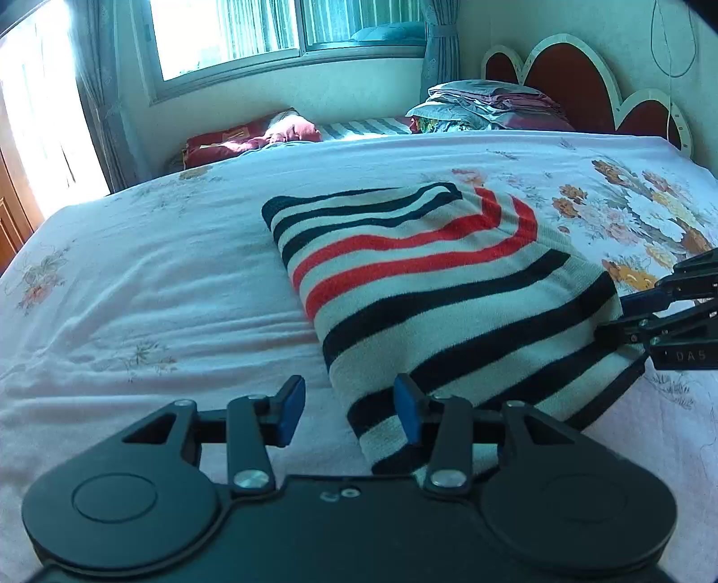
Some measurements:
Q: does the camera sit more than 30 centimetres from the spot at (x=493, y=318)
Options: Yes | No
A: No
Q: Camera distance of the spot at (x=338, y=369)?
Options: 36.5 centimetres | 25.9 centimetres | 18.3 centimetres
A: 18.3 centimetres
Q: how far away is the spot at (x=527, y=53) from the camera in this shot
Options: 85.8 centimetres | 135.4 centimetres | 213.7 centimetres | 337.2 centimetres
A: 135.4 centimetres
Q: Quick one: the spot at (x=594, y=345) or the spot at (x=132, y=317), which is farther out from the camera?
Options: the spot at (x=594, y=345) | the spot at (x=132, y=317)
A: the spot at (x=132, y=317)
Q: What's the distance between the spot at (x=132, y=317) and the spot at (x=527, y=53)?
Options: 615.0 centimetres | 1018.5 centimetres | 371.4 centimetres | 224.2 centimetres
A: 224.2 centimetres
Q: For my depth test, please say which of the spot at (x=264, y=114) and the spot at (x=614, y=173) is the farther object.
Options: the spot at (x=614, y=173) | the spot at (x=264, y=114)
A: the spot at (x=264, y=114)
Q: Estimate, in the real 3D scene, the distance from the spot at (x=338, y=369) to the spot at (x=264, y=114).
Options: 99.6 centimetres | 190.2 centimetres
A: 190.2 centimetres
